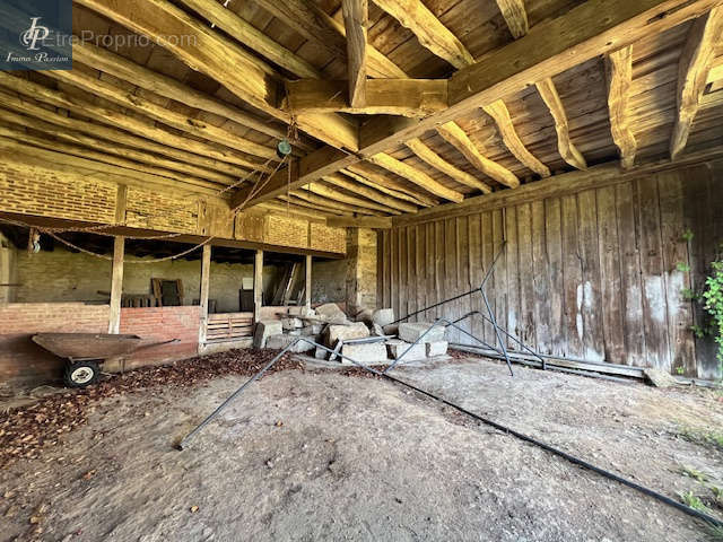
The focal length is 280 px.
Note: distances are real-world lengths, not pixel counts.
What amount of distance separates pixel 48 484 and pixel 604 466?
11.7 ft

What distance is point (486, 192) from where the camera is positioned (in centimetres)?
487

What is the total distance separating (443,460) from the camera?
6.41 ft

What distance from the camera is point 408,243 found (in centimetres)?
628

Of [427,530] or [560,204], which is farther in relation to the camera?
[560,204]

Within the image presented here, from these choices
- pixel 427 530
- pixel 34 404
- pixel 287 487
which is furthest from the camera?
pixel 34 404

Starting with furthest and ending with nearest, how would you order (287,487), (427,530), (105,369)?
(105,369) → (287,487) → (427,530)

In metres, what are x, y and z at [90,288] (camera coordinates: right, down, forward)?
(-6.76, 0.44, 7.02)

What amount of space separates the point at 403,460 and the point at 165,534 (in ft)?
4.56

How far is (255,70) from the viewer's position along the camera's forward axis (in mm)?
2121

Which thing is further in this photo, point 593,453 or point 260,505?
point 593,453

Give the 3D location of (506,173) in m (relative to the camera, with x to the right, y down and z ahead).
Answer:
(2.15, -1.45, 4.16)

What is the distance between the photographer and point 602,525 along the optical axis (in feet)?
4.66

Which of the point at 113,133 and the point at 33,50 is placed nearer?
the point at 33,50

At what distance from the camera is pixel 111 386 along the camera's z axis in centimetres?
344

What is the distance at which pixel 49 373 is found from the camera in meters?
3.65

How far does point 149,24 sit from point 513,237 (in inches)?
198

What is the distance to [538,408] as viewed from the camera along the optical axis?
2781 mm

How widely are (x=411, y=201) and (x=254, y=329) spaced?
4.01 meters

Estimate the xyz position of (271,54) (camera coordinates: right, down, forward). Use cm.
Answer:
(-64, -155, 201)

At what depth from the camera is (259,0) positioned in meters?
1.63

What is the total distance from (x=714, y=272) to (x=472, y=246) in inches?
113

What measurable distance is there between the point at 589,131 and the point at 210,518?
478 centimetres
